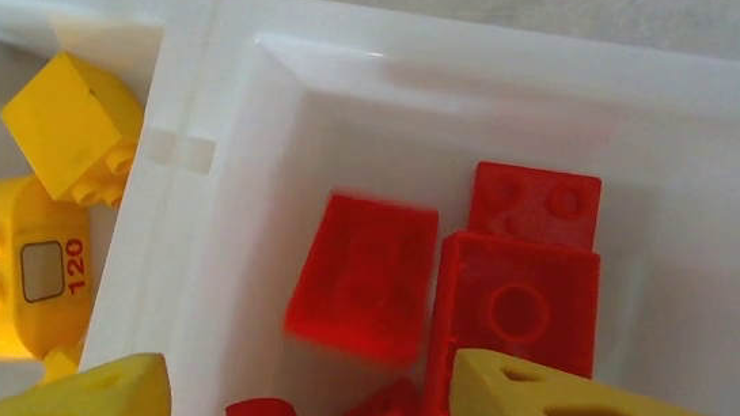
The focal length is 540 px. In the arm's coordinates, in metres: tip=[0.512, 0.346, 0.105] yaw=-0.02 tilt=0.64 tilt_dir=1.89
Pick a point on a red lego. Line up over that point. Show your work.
Red lego: at (359, 299)
Spot straight below the gripper: (352, 341)
Offset right in the image ≈ 0.002 m
Offset up in the image ≈ 0.010 m
Image right, in the arm's axes = (cos(yaw), sin(yaw)) = (cos(-0.02), sin(-0.02)) = (1.000, -0.020)
Image up, in the arm's axes = (-sin(yaw), cos(yaw)) = (0.020, 1.000)
Move = offset right × image right + offset up × image up = 0.002 × (1.000, -0.020) + 0.010 × (0.020, 1.000) = (0.002, 0.010) m
New position = tip + move = (0.512, 0.346) + (0.002, 0.010) = (0.514, 0.356) m
Length of the move = √(0.002² + 0.010²) = 0.010 m
Lined up before moving (within 0.02 m)? 0.010 < 0.02, so yes
